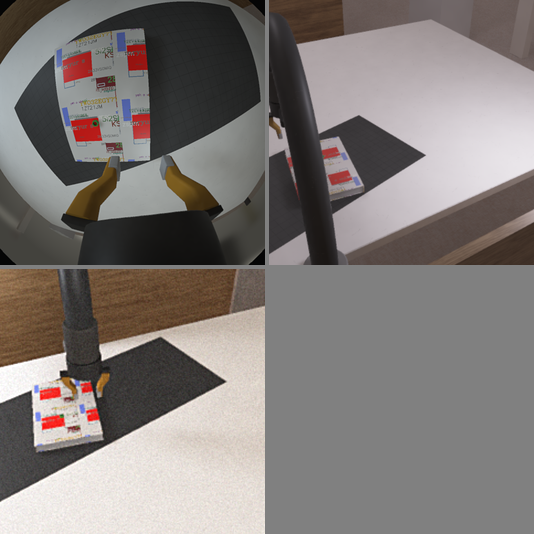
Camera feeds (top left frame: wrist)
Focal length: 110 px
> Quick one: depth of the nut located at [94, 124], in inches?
6.8 in.
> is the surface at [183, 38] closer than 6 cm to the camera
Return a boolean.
False
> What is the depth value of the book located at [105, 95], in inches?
6.1 in.
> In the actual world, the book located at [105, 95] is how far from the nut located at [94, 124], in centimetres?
5.0 cm.
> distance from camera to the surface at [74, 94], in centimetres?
15.4 cm.
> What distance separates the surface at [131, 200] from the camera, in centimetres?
29.2 cm.
